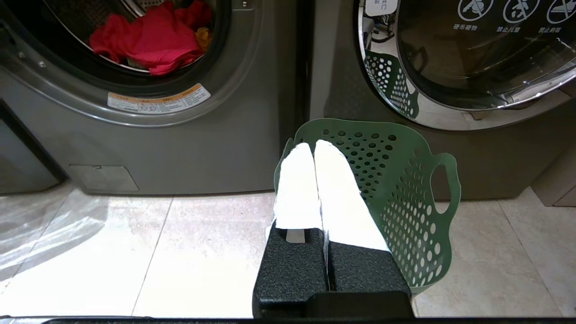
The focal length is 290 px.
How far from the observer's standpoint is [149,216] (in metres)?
0.846

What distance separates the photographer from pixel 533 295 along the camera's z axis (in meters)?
0.690

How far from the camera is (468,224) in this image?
32.71 inches

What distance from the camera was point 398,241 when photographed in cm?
68.1

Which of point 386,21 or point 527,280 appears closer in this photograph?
point 386,21

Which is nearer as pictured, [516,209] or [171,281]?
[171,281]

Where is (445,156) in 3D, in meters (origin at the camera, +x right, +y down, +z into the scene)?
(0.291, -0.010, 0.536)

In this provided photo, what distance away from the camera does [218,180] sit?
2.753ft

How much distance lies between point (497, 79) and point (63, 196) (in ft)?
3.909

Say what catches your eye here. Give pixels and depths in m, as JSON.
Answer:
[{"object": "green perforated laundry basket", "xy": [400, 180], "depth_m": 0.712}]

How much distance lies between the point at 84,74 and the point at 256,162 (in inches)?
17.26

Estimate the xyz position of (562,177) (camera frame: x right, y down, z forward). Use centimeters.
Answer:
(76.8, 4.5, 80.4)

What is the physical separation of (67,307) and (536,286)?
44.57 inches

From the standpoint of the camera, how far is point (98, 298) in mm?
692

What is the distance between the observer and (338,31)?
53.0 cm

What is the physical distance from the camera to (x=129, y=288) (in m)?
0.709

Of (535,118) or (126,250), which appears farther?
(126,250)

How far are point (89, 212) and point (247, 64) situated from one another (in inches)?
26.22
